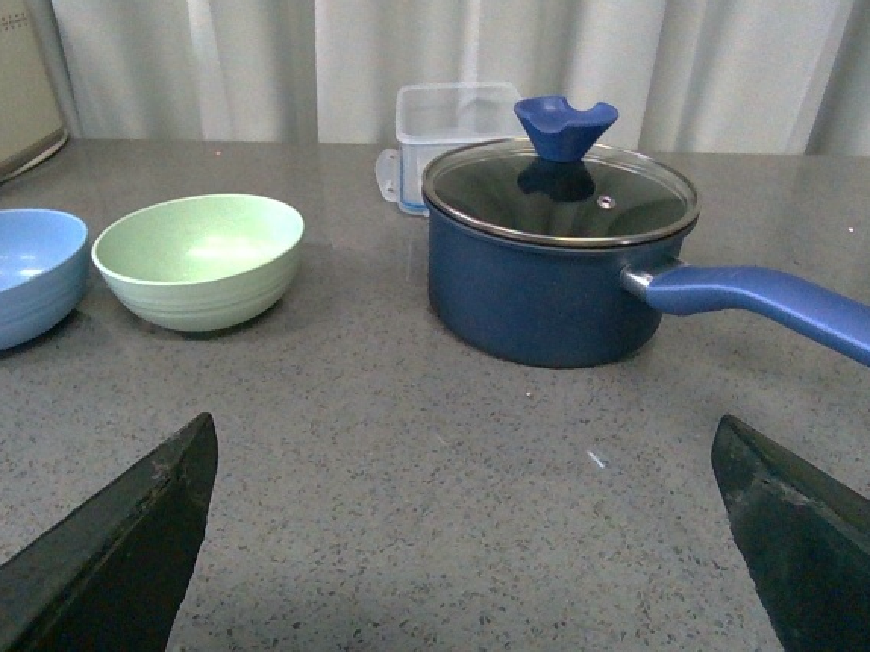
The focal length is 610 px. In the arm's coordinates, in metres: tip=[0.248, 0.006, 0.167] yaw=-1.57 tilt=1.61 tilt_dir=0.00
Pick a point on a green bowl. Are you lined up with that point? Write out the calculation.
Green bowl: pixel (199, 258)
Spot straight below the gripper: below the image
Error right in the image ~ -0.166 m
Error up in the image ~ 0.337 m
Image right, in the arm's axes = (cos(yaw), sin(yaw)) = (cos(-1.57), sin(-1.57)) = (0.001, -1.000)
Image up, in the arm's axes = (-sin(yaw), cos(yaw)) = (1.000, 0.001)
Move = error right * image right + error up * image up = -0.166 * (0.001, -1.000) + 0.337 * (1.000, 0.001) = (0.337, 0.166) m
New position = tip + move = (0.248, 0.006) + (0.337, 0.166) = (0.585, 0.172) m
Distance to move = sqrt(0.337**2 + 0.166**2) = 0.376 m
Lined up (within 0.02 m)? 0.376 >= 0.02, so no
